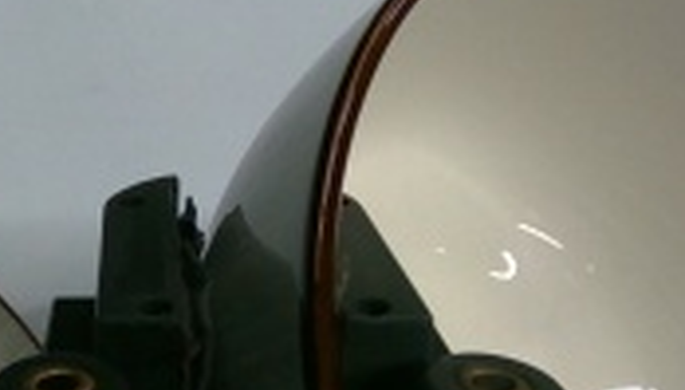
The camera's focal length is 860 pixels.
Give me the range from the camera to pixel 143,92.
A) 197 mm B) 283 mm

B) 283 mm

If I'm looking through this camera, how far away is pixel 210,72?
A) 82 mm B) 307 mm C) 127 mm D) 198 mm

B) 307 mm

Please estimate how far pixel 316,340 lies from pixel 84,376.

21 mm

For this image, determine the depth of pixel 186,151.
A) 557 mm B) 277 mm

B) 277 mm

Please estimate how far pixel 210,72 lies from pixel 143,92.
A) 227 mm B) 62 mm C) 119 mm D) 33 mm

D) 33 mm

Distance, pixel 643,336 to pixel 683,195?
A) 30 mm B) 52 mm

A) 30 mm

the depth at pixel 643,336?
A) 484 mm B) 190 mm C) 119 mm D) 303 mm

B) 190 mm

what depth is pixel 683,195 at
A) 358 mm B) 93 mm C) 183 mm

C) 183 mm

